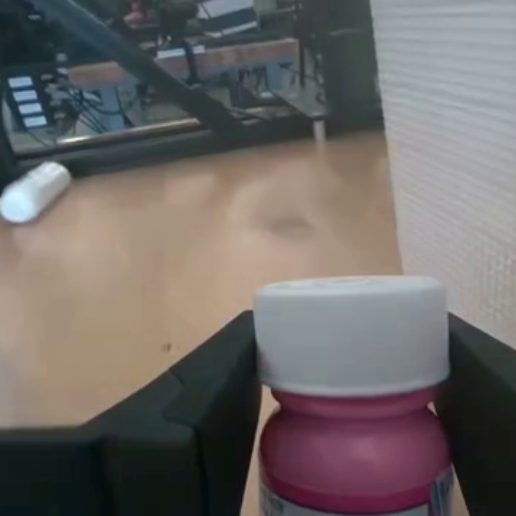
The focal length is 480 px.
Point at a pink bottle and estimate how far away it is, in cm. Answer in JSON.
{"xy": [351, 331], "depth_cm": 8.0}
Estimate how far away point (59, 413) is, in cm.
17.5
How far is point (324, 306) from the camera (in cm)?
8.1
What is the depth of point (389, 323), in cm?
8.0
